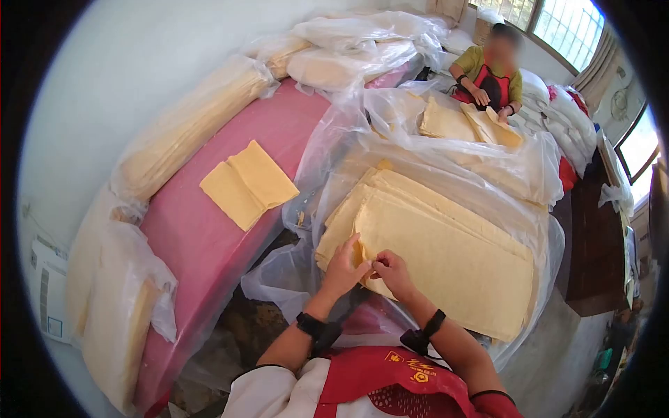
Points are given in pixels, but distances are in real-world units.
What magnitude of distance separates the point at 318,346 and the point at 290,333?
6.6 cm

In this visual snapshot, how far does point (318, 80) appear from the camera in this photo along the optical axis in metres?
0.725

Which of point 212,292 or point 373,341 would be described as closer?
point 373,341

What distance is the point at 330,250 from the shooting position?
1.898ft

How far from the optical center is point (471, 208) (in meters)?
0.698

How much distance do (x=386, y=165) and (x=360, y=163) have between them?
0.099 m

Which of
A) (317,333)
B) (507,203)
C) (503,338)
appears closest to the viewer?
(317,333)

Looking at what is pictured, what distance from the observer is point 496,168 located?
715mm

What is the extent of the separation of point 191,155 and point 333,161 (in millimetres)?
543

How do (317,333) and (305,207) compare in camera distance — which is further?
(305,207)

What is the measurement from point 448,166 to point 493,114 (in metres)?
0.546

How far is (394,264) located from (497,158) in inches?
28.06

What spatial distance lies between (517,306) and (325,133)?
2.808ft

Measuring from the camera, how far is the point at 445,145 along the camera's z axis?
69.0 cm

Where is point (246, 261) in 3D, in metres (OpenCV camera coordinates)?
(-0.281, 0.146, 0.578)

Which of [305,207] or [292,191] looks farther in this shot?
[305,207]

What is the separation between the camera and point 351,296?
1.804 ft

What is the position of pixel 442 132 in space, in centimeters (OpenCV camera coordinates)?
(43.6, -34.7, 80.3)

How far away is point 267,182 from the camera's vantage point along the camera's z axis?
56.4cm

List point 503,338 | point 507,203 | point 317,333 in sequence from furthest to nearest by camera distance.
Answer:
point 507,203 → point 503,338 → point 317,333

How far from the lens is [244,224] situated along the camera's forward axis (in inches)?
20.51

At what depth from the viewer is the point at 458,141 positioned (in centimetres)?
68.3

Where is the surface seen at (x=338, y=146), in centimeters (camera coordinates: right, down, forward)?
(-0.9, -22.4, 70.3)
